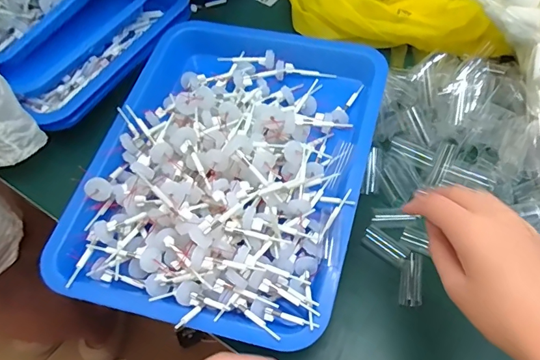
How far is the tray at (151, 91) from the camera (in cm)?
39.9
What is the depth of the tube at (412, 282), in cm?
40.1
